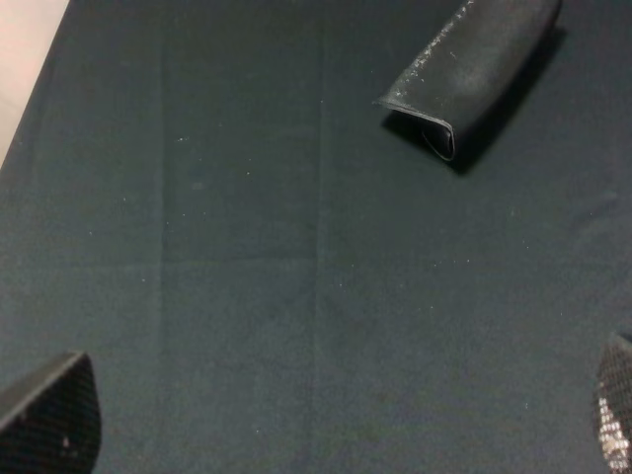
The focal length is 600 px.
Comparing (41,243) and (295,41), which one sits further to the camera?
(295,41)

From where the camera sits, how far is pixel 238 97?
1.522ft

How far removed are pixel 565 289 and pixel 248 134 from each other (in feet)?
0.79

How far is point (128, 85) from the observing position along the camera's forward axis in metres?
0.47

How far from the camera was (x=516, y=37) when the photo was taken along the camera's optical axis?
1.501 ft

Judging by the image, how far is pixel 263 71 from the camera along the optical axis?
1.566 feet

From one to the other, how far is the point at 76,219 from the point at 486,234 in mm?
274

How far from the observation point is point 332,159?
1.407ft

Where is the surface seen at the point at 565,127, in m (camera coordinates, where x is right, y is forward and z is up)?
(0.180, 0.436, 0.076)

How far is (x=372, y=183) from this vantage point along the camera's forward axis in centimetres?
41.7

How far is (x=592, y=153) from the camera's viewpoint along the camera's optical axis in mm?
423

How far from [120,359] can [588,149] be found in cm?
34.0

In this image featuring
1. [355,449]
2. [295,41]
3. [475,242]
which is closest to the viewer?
[355,449]

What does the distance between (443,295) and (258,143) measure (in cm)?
17.4

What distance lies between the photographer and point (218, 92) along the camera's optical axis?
467 mm

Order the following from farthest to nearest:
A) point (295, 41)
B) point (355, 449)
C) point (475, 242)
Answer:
point (295, 41) → point (475, 242) → point (355, 449)

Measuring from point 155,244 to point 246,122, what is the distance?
11.7 cm

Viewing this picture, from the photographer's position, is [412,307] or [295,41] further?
[295,41]

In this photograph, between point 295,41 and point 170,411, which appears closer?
point 170,411

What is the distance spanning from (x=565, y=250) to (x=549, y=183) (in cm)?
5.2

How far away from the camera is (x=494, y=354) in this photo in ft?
1.15

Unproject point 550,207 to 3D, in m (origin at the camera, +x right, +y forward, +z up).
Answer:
(0.156, 0.401, 0.017)

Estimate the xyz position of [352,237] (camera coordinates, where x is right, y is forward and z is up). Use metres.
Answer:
(0.024, 0.394, -0.003)
